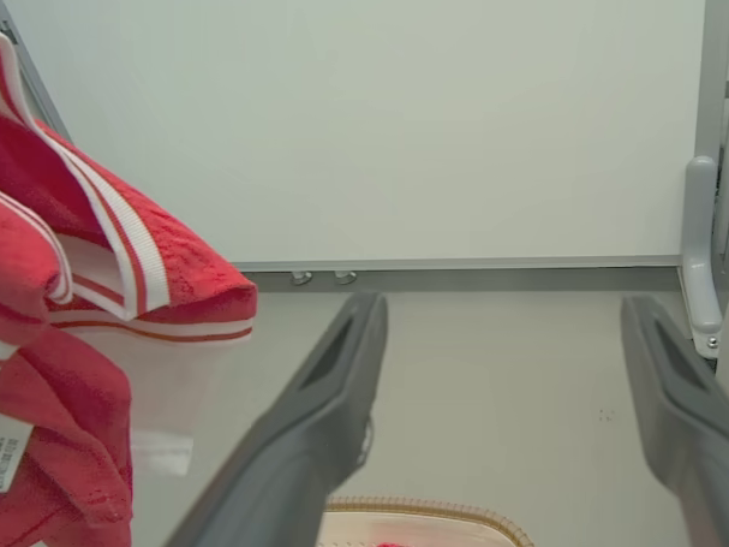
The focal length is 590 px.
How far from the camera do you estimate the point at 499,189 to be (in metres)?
0.84

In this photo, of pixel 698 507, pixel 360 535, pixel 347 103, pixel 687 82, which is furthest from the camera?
pixel 347 103

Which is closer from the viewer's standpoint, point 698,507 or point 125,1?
point 698,507

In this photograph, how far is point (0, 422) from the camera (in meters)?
0.17

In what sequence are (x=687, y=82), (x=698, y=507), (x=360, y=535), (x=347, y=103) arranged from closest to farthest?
(x=698, y=507) → (x=360, y=535) → (x=687, y=82) → (x=347, y=103)

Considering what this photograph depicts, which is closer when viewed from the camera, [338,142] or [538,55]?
[538,55]

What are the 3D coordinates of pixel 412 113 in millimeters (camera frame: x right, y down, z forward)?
(67, -221, 815)

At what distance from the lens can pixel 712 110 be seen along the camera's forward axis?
2.219 ft

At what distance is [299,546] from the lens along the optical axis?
76 millimetres

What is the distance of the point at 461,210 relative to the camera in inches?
34.58

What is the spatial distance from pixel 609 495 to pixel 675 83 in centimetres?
50.2

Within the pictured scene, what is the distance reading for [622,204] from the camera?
788 mm

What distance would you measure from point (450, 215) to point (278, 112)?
0.956 feet

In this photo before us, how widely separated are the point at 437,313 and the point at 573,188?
0.30 metres

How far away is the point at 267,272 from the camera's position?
3.520 ft

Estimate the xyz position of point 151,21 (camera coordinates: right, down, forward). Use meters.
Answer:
(-0.286, -0.347, 0.865)

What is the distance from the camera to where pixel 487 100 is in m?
0.77

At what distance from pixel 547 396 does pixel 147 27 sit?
0.74 metres

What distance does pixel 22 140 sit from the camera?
201 mm

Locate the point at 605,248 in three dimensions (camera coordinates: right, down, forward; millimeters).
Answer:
(359, -37, 834)

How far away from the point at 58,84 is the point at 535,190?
2.419 ft

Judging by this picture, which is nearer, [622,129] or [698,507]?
[698,507]

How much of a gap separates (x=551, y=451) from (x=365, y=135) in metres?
0.50
